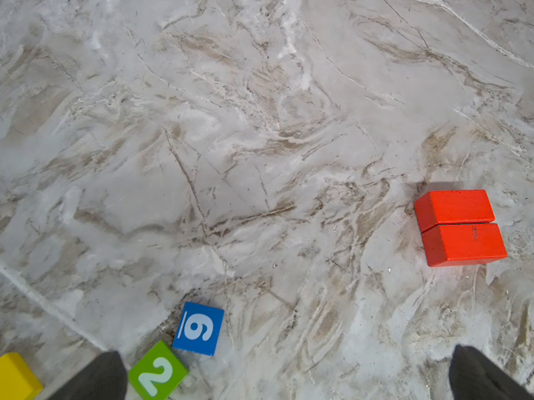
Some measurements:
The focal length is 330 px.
> Is the blue cube located at (199, 328) right of the gripper or left of it?
left
> My fingers vs the green cube located at (157, 374): how far apart, left to right in inches?
left 3.5
> Looking down the gripper's axis, how far ahead of the tips is the green cube located at (157, 374) in inches?
3.4
> wrist cam: the yellow cube located at (3, 389) above or below the jaws' center line, how far
[inches]
down 4.5
> How far ahead of the fingertips is the yellow cube located at (3, 389), measured along the gripper's pointing direction in inches?
2.9
> The yellow cube located at (3, 389): left or right of the hand?
left
> How much reach is still needed along the approach axis to get level with the blue cube located at (199, 328) in inches?
4.4
